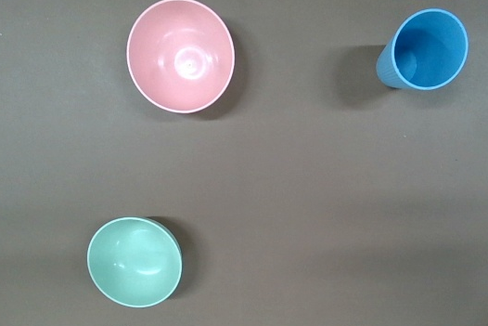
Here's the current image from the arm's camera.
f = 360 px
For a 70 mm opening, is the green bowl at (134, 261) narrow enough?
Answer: no
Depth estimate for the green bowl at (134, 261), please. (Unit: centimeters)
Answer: 55.6 cm or so.
